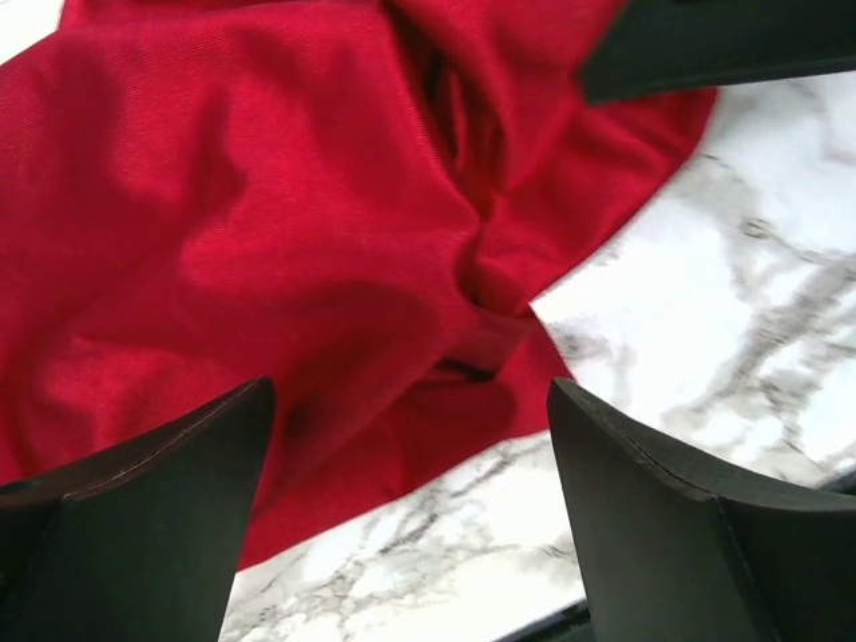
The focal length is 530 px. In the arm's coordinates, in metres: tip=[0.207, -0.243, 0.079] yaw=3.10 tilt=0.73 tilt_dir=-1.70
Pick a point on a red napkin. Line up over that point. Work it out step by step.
Red napkin: at (328, 197)
Where the gripper would land: (403, 350)
Error right in the picture ≈ -0.024 m
Error up in the picture ≈ 0.058 m
Picture right, in the arm's axes = (cos(yaw), sin(yaw)) = (cos(3.10), sin(3.10)) = (-0.999, 0.042)
Picture up, in the arm's axes = (-sin(yaw), cos(yaw)) = (-0.042, -0.999)
Move = error right × picture right + error up × picture up = -0.024 × (-0.999, 0.042) + 0.058 × (-0.042, -0.999) = (0.022, -0.059) m
Goal = tip + move = (0.207, -0.243) + (0.022, -0.059) = (0.229, -0.302) m
Distance to move = √(0.022² + (-0.059)²) = 0.063 m
Already lined up (within 0.02 m)? 0.063 ≥ 0.02, so no
